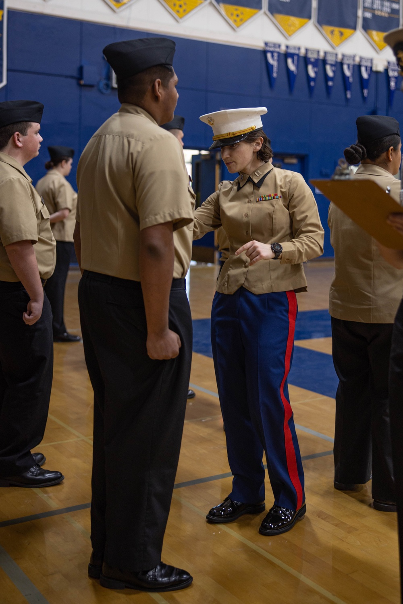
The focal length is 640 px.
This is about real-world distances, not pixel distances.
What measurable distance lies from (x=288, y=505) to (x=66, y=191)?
15.0 ft

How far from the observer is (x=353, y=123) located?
1406 centimetres

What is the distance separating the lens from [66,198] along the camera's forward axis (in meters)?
6.38

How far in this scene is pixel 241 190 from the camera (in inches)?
107

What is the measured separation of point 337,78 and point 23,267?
12.5 m

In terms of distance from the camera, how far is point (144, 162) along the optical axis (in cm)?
189

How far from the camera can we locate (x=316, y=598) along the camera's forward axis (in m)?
2.10

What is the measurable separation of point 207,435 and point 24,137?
1.92 meters

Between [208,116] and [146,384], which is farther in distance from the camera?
[208,116]

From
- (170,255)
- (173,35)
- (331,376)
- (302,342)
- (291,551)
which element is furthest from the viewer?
(173,35)

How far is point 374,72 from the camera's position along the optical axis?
14.2 metres

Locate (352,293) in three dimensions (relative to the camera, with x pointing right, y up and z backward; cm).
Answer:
(67, 4, -282)

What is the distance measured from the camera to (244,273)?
104 inches

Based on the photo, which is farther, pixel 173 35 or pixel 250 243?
pixel 173 35

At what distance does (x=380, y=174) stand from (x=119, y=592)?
1927mm

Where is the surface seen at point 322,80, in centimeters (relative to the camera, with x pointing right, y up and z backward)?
(258, 474, -1363)

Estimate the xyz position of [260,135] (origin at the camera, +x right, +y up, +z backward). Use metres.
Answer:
(0.24, 0.69, -2.66)

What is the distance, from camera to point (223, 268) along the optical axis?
2.76 m

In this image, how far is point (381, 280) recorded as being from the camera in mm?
2764

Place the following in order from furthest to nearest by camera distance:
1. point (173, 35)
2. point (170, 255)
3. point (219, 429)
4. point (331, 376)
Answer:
point (173, 35) → point (331, 376) → point (219, 429) → point (170, 255)

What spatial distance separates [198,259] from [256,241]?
7.97 ft

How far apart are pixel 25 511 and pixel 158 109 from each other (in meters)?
1.79

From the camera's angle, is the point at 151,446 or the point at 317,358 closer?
the point at 151,446
